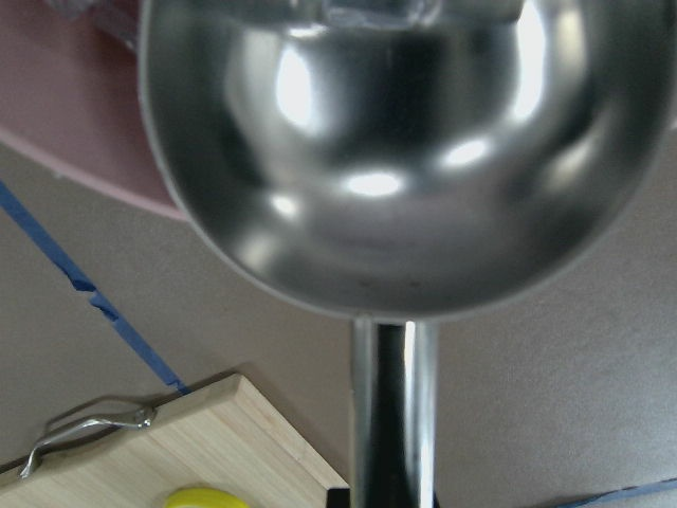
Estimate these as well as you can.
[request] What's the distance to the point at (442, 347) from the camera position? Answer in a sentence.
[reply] The depth at the point at (442, 347) is 255 mm.
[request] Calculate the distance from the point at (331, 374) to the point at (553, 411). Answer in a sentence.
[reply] The actual distance between the point at (331, 374) and the point at (553, 411) is close to 127 mm.
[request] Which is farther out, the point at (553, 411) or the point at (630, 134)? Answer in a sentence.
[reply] In terms of distance to the camera, between the point at (553, 411) and the point at (630, 134) the larger belongs to the point at (553, 411).
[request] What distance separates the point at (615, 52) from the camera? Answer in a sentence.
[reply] The camera sees the point at (615, 52) at a depth of 96 mm.
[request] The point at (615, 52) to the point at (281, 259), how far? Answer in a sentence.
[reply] The actual distance between the point at (615, 52) and the point at (281, 259) is close to 79 mm.
